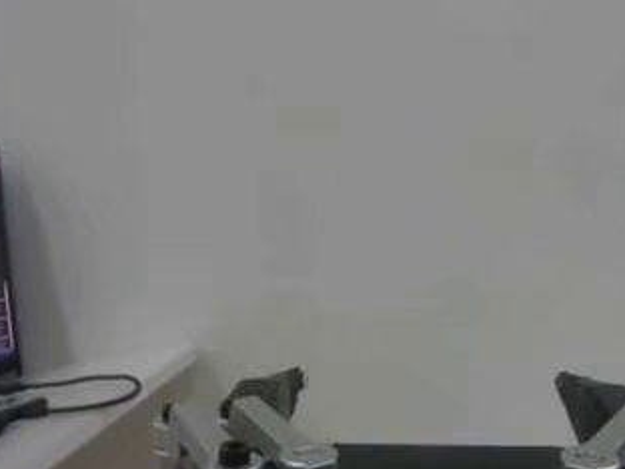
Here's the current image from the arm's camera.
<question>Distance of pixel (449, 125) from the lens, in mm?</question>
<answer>I'd estimate 640 millimetres.</answer>
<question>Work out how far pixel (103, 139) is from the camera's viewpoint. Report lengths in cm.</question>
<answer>I'd estimate 73.5 centimetres.</answer>
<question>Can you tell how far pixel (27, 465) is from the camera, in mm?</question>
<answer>Depth: 472 millimetres.</answer>
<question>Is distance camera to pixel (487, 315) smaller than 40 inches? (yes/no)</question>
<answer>Yes</answer>
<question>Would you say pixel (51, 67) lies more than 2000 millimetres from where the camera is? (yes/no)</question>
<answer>No</answer>
